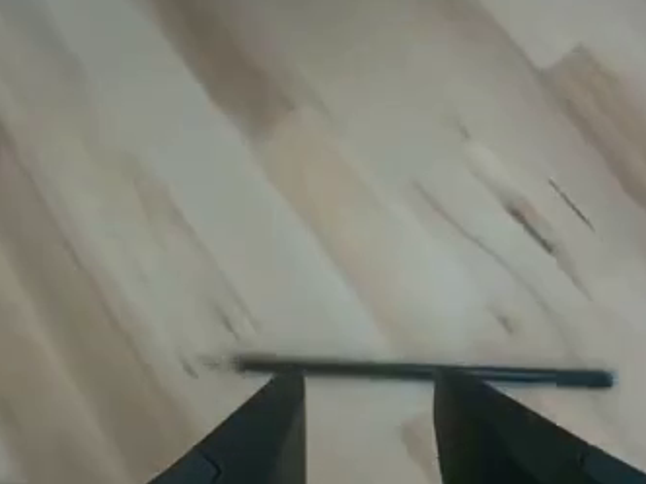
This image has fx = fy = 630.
[request] Given 0.2m, is point (559, 39) nearer the camera than that? Yes or no?
[reply] no
[request] Tell me how far into the scene point (413, 337) sits, measured from the camera. In m, please.
[reply] Estimated at 0.277m.
[request] Distance of point (4, 259) from the lens? In m, please.
[reply] Maybe 0.311m.
[request] What's the depth of point (370, 220) in this frame? In m, please.
[reply] Roughly 0.293m from the viewpoint.
